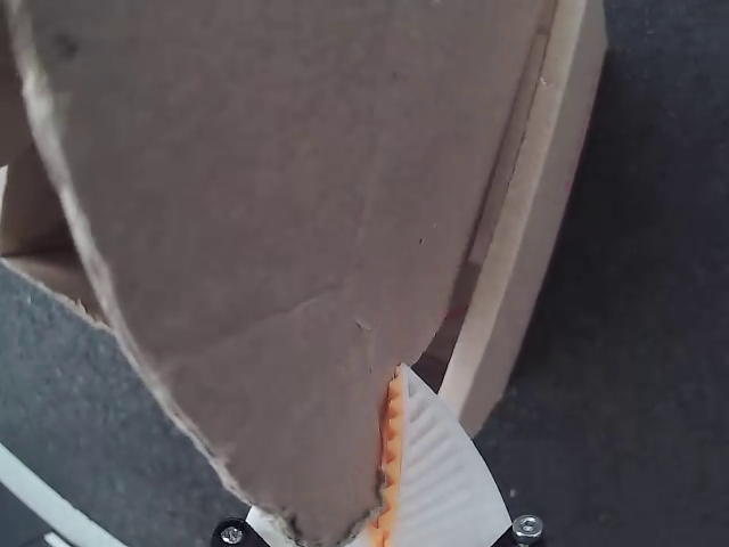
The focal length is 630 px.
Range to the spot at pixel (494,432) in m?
About 0.217 metres.

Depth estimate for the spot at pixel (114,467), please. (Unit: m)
The depth is 0.301 metres.

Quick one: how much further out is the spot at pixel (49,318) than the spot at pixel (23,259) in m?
About 0.116 metres further away.

